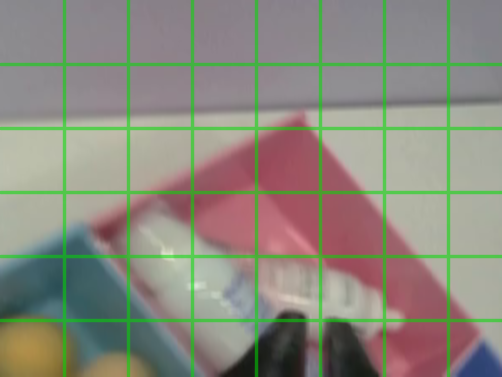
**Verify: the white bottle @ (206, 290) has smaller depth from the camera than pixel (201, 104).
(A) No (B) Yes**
(B) Yes

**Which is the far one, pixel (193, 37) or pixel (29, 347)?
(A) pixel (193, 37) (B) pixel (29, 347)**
(A) pixel (193, 37)

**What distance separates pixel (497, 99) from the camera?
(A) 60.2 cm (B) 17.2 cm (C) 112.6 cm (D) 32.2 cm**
(A) 60.2 cm

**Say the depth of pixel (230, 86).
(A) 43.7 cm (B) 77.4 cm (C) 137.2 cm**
(A) 43.7 cm

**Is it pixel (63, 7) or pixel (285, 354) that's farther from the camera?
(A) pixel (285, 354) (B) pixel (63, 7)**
(B) pixel (63, 7)

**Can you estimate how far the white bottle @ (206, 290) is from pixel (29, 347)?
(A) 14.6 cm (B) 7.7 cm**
(B) 7.7 cm

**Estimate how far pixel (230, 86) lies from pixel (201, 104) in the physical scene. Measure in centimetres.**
2.3 cm

